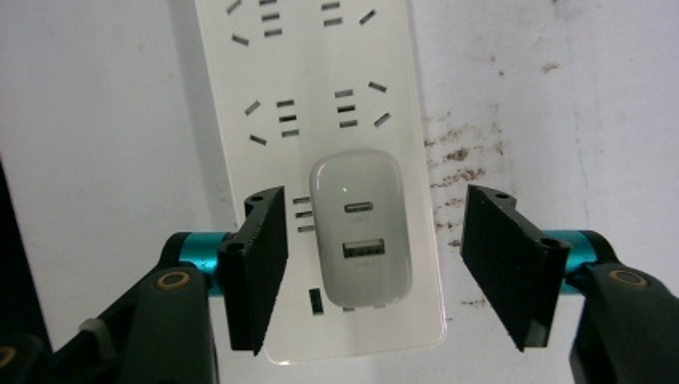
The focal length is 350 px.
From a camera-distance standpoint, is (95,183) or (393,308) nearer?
(393,308)

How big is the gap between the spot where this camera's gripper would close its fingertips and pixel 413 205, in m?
0.045

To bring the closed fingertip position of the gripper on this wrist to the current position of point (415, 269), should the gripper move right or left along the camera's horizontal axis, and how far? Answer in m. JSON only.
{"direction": "right", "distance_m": 0.025}

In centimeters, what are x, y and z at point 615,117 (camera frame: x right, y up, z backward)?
(13.6, 3.6, -17.0)

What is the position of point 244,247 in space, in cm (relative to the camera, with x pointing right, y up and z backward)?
(-2.0, -1.2, -7.2)

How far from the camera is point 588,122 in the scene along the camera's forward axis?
6.72 inches

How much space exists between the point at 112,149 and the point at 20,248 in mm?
80

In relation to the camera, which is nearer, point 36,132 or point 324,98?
point 324,98

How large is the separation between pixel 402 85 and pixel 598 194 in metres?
0.118

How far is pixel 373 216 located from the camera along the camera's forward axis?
14.5cm

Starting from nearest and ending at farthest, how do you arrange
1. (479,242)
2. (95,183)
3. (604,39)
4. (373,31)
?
(479,242)
(373,31)
(604,39)
(95,183)

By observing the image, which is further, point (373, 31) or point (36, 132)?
point (36, 132)

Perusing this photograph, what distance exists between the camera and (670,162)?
171mm

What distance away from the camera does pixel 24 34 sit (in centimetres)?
17.8

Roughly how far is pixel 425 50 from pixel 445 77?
17 millimetres

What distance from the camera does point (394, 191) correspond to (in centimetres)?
14.6

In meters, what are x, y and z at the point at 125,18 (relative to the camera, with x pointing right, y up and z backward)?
(-0.108, 0.088, -0.174)

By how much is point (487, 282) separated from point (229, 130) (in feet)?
0.381

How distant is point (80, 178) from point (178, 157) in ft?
0.184

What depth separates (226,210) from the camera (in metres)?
0.184

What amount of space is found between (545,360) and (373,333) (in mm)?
103

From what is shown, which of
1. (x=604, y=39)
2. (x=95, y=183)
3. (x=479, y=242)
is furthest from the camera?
(x=95, y=183)

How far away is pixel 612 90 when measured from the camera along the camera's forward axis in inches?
6.64

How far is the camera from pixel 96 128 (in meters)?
0.182

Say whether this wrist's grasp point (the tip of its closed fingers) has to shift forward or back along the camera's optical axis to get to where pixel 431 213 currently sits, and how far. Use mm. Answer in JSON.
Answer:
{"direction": "forward", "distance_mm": 39}

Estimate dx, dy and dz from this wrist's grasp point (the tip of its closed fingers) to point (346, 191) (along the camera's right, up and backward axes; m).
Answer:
(-0.006, 0.007, -0.032)

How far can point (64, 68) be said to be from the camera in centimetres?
17.9
